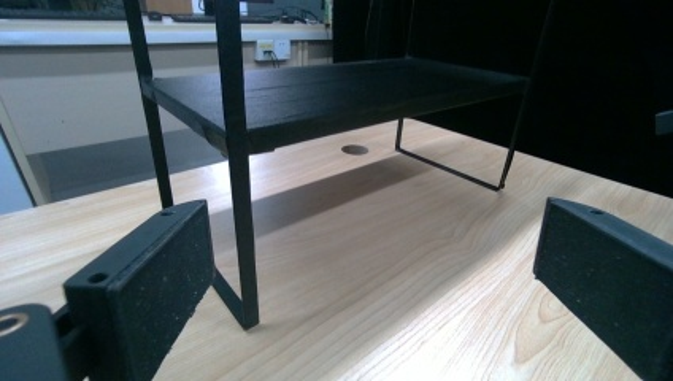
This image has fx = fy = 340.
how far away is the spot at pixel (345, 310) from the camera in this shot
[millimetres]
Looks like 324 millimeters.
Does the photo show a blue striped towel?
no
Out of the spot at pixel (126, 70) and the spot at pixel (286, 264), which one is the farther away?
That would be the spot at pixel (126, 70).
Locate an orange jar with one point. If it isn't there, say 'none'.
none
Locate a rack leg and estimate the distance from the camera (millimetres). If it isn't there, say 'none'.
(238, 199), 252 millimeters
